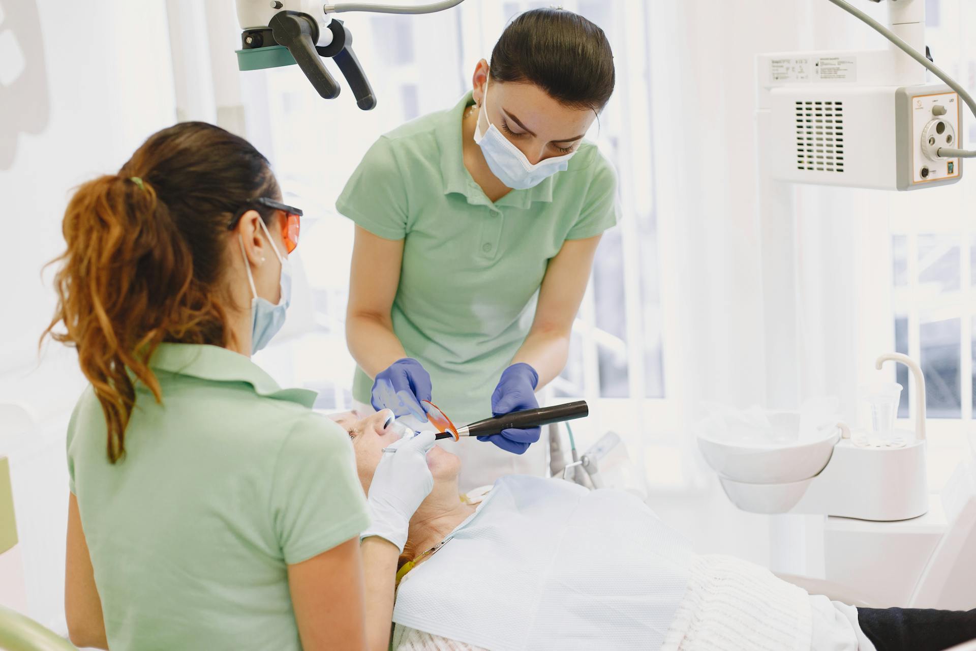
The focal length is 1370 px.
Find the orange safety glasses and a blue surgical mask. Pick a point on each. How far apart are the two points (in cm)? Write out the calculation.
Orange safety glasses: pixel (286, 225), depth ≈ 135.9 cm
Blue surgical mask: pixel (264, 306), depth ≈ 134.5 cm
Gap across the image ≈ 8.4 cm
Depth gap = 135.9 - 134.5 = 1.4 cm
Straight-line distance = sqrt(gap across the image^2 + depth gap^2) = sqrt(8.4^2 + 1.4^2) = 8.5 cm
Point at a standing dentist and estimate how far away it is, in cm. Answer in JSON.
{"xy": [485, 239], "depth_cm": 186.1}
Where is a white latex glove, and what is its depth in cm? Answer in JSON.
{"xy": [399, 488], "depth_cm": 162.4}
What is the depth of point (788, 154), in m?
1.944
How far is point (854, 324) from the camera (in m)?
2.435
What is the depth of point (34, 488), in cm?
216.7
